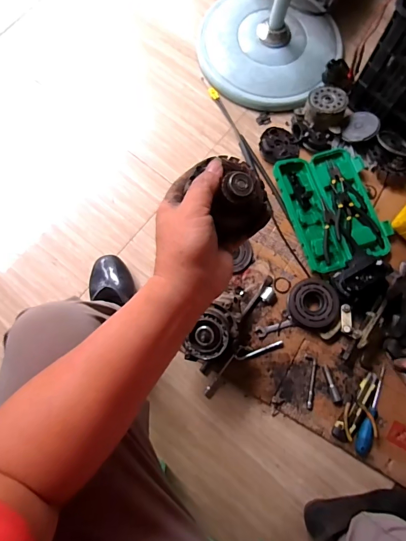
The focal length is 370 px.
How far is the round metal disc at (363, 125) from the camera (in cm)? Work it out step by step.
Endpoints: (342, 130), (379, 130)
Actual span ≈ 9.2 cm
Span in pixels = 379 − 342 = 37 px
Depth = focal length × actual span ÷ span in pixels = 370 × 9.2 ÷ 37 = 92.0 cm
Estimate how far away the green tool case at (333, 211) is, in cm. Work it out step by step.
Endpoints: (301, 158), (341, 269)
Actual span ≈ 28.3 cm
Span in pixels = √((341 − 301)² + (269 − 158)²) = 118 px
Depth = focal length × actual span ÷ span in pixels = 370 × 28.3 ÷ 118 = 88.7 cm
